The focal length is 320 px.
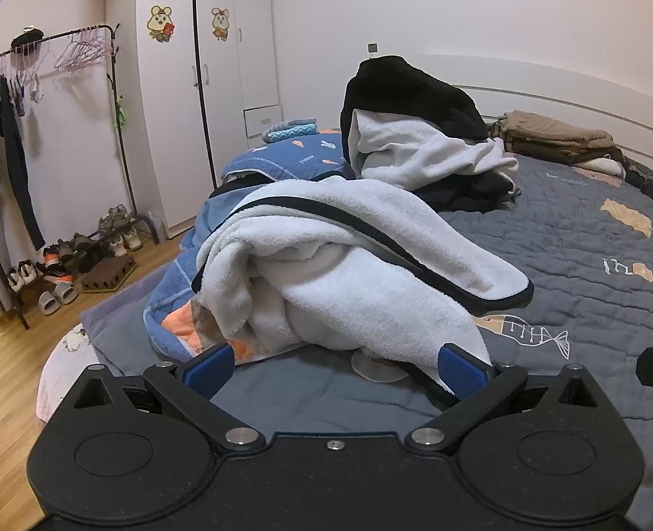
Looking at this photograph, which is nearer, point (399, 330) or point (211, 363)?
point (211, 363)

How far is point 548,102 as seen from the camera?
1239 millimetres

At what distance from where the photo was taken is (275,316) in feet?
1.01

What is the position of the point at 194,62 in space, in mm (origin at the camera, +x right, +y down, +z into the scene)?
(-815, -1232, 1522)

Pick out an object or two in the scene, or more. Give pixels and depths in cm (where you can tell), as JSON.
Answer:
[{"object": "white towel", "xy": [353, 276], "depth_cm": 29.4}, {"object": "blue patterned blanket", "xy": [187, 293]}]

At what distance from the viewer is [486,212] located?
0.64 meters

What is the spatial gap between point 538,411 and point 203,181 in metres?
2.08

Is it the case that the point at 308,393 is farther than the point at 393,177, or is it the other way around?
the point at 393,177

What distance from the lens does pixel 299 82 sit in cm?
212.0

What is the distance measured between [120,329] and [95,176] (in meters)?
1.80

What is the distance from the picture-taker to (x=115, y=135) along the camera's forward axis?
159.6 cm

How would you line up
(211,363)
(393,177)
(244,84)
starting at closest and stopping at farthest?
(211,363), (393,177), (244,84)

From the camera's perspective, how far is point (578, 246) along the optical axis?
48.4 cm

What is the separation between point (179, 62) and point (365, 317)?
192.9 cm

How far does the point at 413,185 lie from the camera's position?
0.65 metres

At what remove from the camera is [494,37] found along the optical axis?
1268mm

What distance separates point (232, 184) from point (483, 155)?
0.77 meters

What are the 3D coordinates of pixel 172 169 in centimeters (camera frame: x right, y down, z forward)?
(-91.6, -56.8, 166.2)
